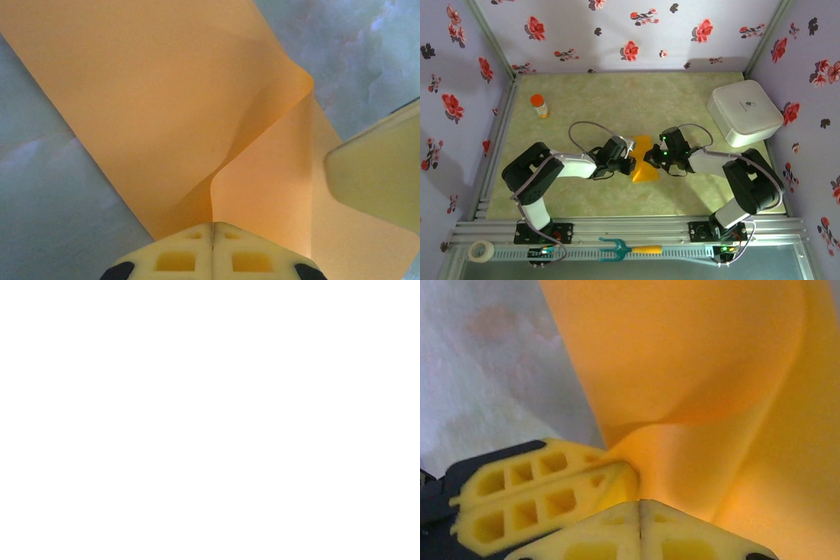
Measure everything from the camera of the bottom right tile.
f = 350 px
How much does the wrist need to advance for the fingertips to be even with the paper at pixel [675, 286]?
36 mm.

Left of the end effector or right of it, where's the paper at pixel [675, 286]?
Looks like right.

